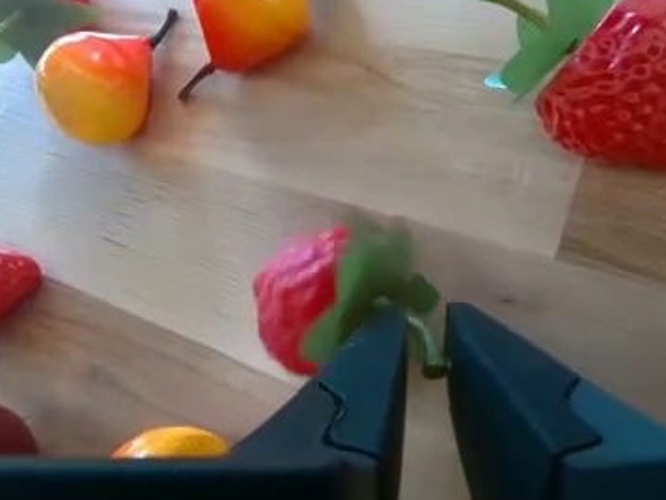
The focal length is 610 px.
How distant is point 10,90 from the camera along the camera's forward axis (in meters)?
0.216

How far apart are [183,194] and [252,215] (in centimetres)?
2.5

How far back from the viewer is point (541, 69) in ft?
0.376

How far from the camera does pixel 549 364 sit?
0.256 feet

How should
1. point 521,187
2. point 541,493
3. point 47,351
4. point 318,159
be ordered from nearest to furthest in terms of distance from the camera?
point 541,493
point 521,187
point 318,159
point 47,351

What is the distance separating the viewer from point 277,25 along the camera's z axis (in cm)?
15.2

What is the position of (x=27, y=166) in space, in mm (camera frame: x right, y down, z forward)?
(-98, -27, 200)

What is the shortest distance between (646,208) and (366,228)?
0.061m

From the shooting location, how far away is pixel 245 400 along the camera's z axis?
14.4cm

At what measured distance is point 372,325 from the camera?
0.095 meters

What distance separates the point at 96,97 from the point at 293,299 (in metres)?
0.085

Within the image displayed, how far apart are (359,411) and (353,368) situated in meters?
0.012

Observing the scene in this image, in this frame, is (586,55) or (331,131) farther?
(331,131)

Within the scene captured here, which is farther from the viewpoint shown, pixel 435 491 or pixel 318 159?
pixel 318 159

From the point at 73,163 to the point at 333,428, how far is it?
0.158 metres

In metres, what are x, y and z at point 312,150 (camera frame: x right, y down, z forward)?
(-0.005, -0.026, 0.156)

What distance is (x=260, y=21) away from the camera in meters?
0.151

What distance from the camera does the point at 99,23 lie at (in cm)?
20.5

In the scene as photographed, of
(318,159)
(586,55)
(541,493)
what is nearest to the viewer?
(541,493)

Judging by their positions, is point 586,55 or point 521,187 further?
point 521,187

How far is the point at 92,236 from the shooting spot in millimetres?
180

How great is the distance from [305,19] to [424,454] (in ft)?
0.363

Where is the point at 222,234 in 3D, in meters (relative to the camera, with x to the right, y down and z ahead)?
(-0.028, -0.004, 0.160)
